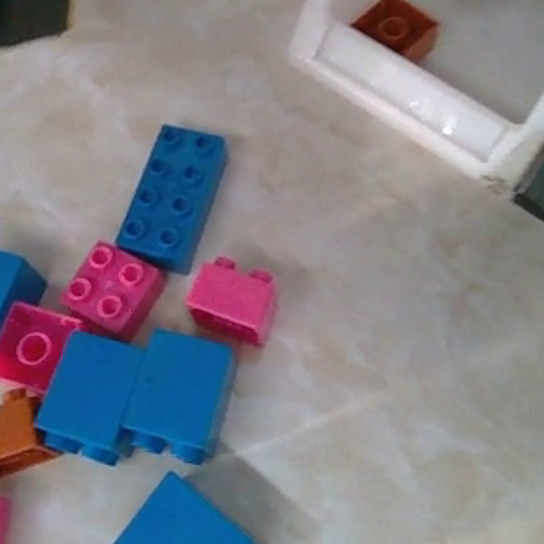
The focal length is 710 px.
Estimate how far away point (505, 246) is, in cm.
31.4
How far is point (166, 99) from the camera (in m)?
0.365
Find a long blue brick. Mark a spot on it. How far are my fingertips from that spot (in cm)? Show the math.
Where the fingertips would meet: at (254, 437), depth ≈ 9.3 cm
Long blue brick: at (173, 196), depth ≈ 31.2 cm
Forward = object depth - fingertip depth = 31.2 - 9.3 = 21.9 cm
Right of the fingertips ≈ -3.4 cm
Down from the fingertips ≈ -2.4 cm
Distance = √(forward² + right² + down²) = √(21.9² + (-3.4)² + (-2.4)²) = 22.3 cm
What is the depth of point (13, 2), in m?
0.204
